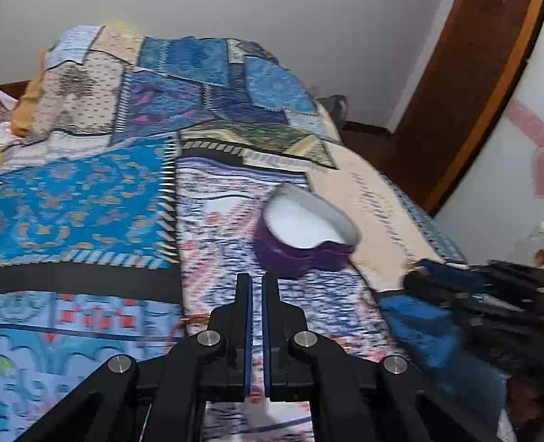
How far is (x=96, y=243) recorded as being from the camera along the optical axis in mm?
203

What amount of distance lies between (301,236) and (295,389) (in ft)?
0.63

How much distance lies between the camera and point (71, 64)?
449 mm

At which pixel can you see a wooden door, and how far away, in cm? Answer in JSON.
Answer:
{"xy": [469, 71], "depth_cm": 139.1}

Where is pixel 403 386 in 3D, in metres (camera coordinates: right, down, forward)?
(0.034, 0.043, 0.060)

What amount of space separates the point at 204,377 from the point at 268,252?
167mm

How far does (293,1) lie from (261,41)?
30.3 cm

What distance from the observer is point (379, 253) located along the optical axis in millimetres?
318

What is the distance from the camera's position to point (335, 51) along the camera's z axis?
158.0cm

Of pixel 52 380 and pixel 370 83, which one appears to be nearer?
pixel 52 380

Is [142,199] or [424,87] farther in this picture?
[424,87]

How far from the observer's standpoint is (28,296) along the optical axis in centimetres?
14.6

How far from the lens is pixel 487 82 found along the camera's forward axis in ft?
4.19

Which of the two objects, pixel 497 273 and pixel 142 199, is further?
pixel 142 199

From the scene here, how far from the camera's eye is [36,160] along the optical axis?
1.197 ft

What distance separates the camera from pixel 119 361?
0.07m

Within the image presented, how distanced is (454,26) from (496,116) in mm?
1143

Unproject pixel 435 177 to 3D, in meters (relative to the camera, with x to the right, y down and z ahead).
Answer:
(1.136, -0.290, 1.759)
